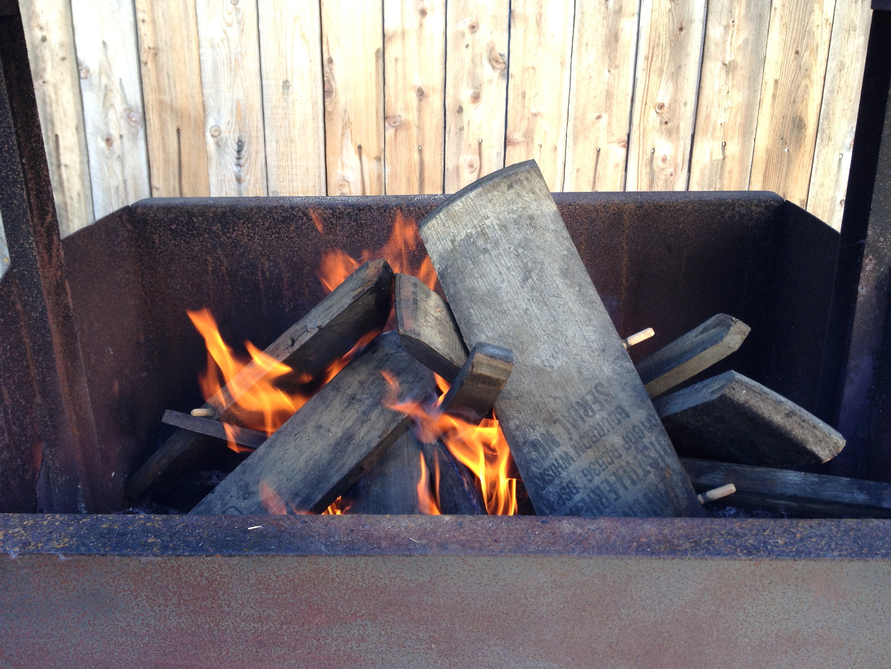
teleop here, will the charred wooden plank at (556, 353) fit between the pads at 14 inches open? yes
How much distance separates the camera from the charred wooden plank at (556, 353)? about 115 centimetres
